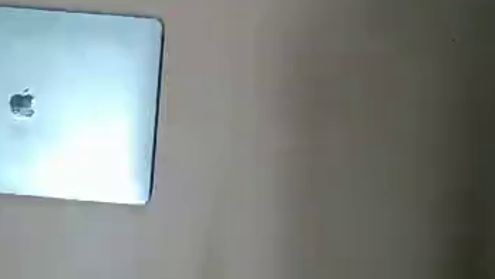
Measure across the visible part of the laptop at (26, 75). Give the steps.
Physical span: about 21.1 cm
Edges: (17, 193), (32, 9)
Span in the image = sqrt((32 - 17)^2 + (193 - 9)^2) = 185 px
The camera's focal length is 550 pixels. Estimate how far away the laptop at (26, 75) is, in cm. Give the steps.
Depth = focal length * physical span / span in the image = 550 * 21.1 / 185 = 62.7 cm
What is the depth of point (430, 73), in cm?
62.6
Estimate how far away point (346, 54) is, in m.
0.625
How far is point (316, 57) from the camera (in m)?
0.625
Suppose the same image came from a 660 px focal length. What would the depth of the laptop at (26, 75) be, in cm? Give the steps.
Depth = focal length * physical span / span in the image = 660 * 21.1 / 185 = 75.3 cm
